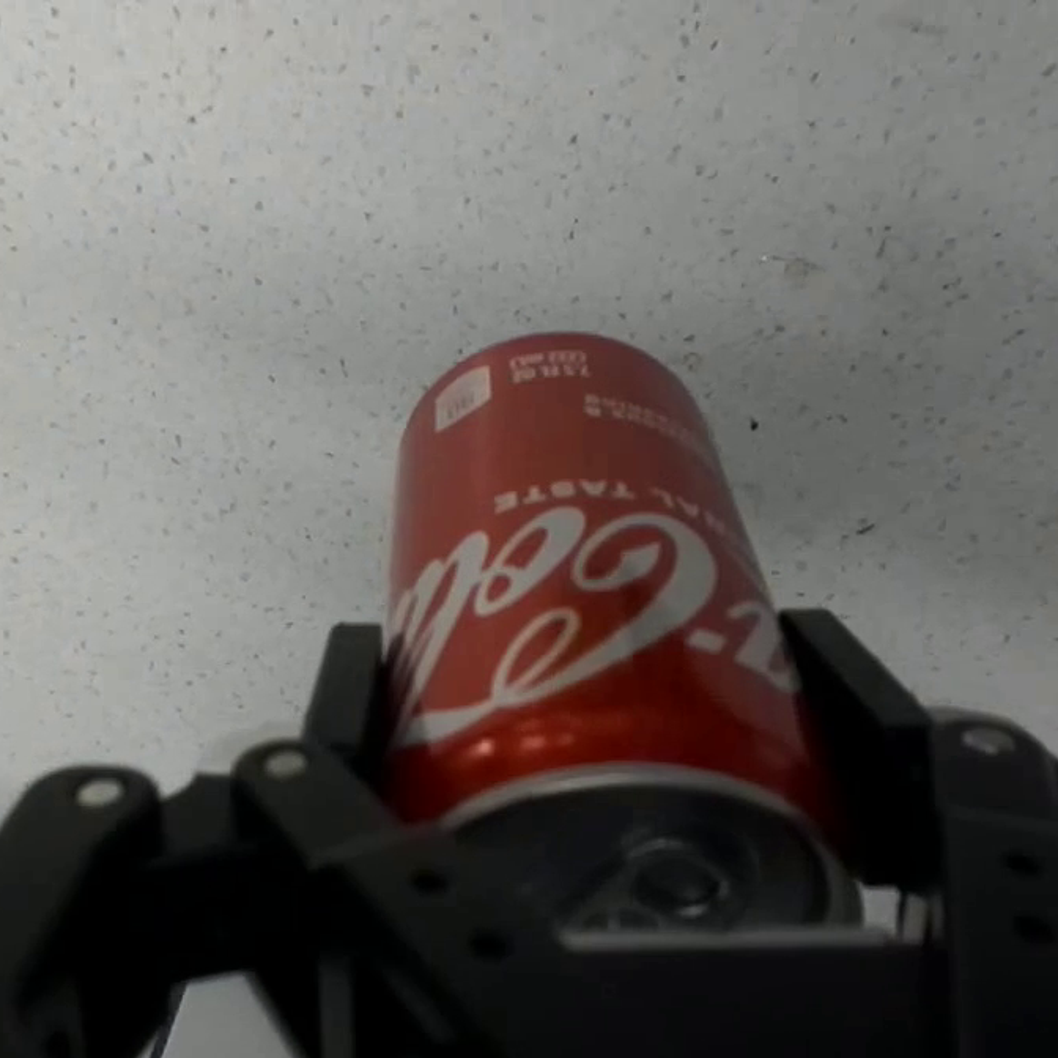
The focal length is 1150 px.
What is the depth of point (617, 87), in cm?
34.2
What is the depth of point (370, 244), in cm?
37.8
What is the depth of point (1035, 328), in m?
0.357
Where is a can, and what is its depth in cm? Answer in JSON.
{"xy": [597, 710], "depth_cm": 12.8}
